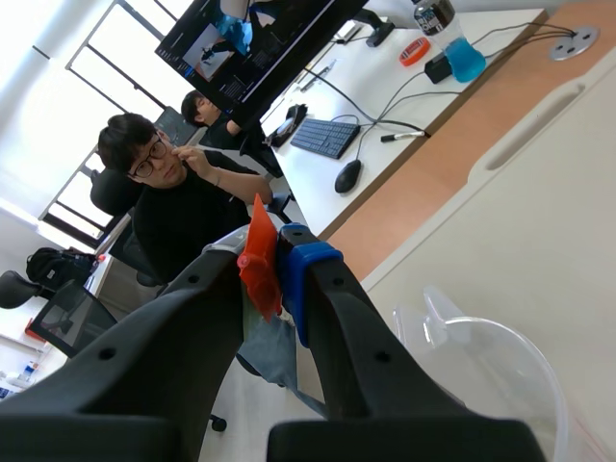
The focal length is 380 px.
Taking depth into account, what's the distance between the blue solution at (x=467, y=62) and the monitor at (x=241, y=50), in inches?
26.9 in
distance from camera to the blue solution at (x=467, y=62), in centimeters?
80.0 cm
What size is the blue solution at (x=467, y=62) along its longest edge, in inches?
3.5 in
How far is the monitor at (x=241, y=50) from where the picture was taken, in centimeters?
115.3 cm
